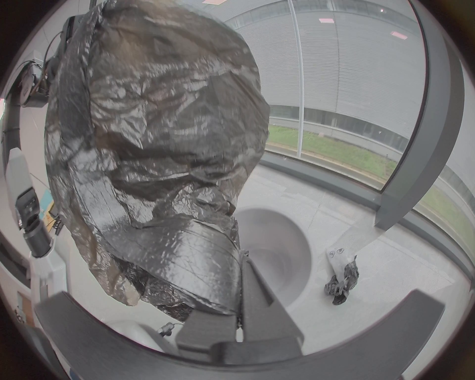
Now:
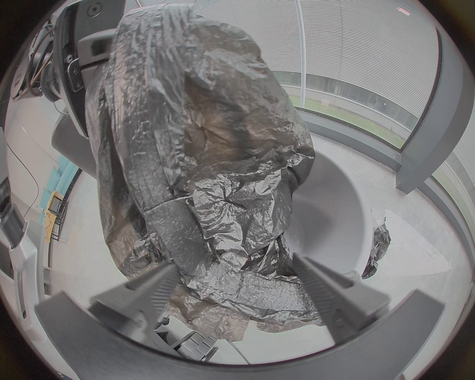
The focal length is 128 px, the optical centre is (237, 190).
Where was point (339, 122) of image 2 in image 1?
[325, 170]
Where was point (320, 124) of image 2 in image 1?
[307, 173]
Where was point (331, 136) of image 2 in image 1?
[317, 183]
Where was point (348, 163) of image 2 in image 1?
[330, 208]
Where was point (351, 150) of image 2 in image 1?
[334, 195]
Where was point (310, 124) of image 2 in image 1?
[299, 173]
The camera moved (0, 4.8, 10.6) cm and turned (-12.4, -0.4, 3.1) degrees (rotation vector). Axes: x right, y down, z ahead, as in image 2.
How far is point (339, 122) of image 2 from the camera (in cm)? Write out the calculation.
In image 1: (325, 170)
Lens distortion: too large to triangulate
Depth: about 41.3 cm
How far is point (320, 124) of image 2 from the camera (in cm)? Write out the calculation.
In image 1: (307, 173)
Lens distortion: too large to triangulate
Depth: about 43.3 cm
